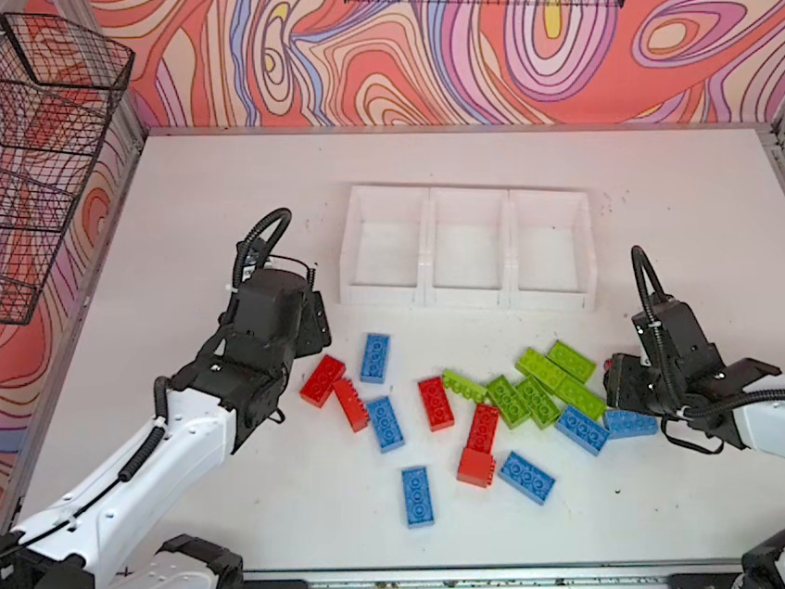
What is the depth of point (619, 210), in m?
1.136
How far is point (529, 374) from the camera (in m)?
0.922
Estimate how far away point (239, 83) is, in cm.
120.6
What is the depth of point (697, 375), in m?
0.706
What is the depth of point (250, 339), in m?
0.653
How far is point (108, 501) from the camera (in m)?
0.469
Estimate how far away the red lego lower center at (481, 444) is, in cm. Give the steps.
Edge pixels: (473, 485), (489, 404)
Physical size ≈ 10.1 cm
Size in pixels = √((489 - 473)² + (485 - 404)²) = 83 px
Focal length ≈ 680 px
Depth = focal length · physical size / size in pixels = 680 · 10.1 / 83 = 82.7 cm
